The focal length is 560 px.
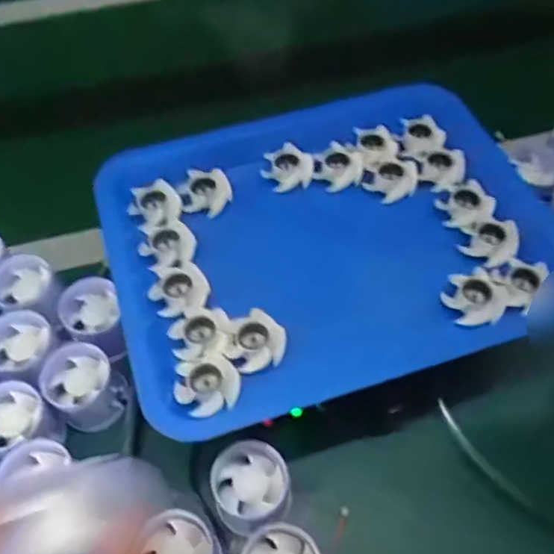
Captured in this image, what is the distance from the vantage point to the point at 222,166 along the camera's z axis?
1.610 ft

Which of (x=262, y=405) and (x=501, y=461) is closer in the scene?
(x=262, y=405)

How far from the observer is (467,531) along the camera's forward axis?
401 mm

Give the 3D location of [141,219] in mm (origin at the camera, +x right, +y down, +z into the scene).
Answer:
(-113, -48, 467)

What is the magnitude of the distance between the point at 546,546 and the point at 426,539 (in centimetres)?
8.3

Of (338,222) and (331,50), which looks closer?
(338,222)

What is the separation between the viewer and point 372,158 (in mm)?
500

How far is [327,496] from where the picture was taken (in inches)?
16.22

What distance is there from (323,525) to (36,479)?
0.21 m

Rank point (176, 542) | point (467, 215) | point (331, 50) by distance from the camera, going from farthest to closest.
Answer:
1. point (331, 50)
2. point (467, 215)
3. point (176, 542)

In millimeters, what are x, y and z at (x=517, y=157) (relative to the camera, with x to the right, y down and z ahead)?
(225, -112, 530)

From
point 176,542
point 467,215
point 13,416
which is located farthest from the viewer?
point 467,215

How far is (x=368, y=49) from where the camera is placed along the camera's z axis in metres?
0.90

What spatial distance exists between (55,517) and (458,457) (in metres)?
0.30

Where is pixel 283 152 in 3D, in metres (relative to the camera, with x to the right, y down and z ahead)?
(0.005, -0.109, 0.494)

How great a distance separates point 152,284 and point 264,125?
0.17m

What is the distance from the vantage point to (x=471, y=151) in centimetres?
50.2

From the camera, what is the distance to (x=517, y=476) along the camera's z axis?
1.364 feet

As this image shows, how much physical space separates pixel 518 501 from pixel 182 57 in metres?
0.90

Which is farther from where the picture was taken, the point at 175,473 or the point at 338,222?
the point at 338,222

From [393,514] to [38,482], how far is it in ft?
0.85

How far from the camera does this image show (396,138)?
504 mm

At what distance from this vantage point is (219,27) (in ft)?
3.08
